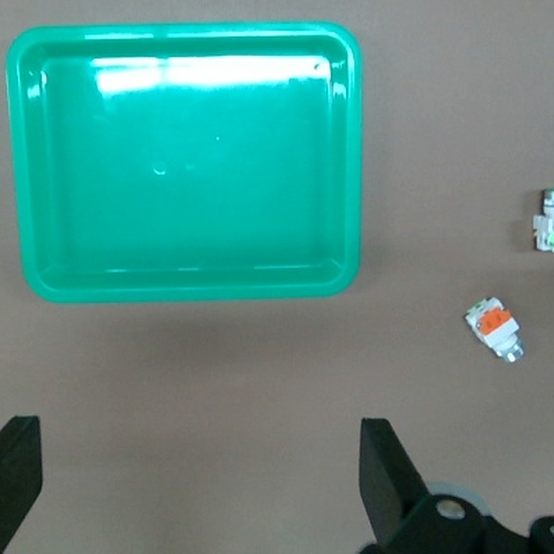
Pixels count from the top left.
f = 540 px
<question>Mirror this picture across its horizontal midline: is the green tray at [24, 163] now left or right of centre?</question>
<answer>left</answer>
<question>With pixel x increasing to the right, is the green tray at [24, 163]'s x-coordinate minus the image centre's x negative or positive?</question>
<answer>negative</answer>
